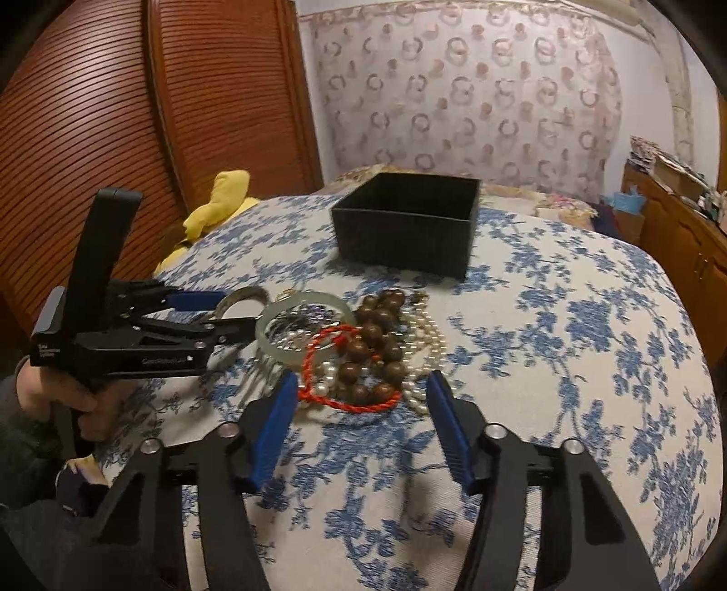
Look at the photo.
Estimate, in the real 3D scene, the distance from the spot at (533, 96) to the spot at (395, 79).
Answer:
1.016 metres
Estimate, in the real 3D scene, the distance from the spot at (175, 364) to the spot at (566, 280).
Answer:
0.321 metres
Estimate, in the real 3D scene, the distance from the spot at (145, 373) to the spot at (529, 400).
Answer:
0.225 metres
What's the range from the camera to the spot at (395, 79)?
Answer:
1.564 metres
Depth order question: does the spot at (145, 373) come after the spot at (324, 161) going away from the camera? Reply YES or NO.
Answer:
NO
